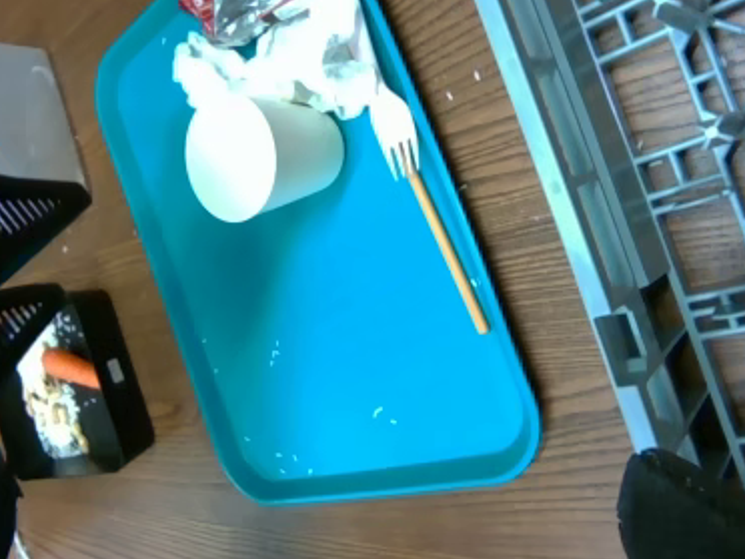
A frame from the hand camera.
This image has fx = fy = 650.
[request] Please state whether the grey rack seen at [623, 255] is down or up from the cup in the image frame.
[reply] down
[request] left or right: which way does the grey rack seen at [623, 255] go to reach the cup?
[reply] left
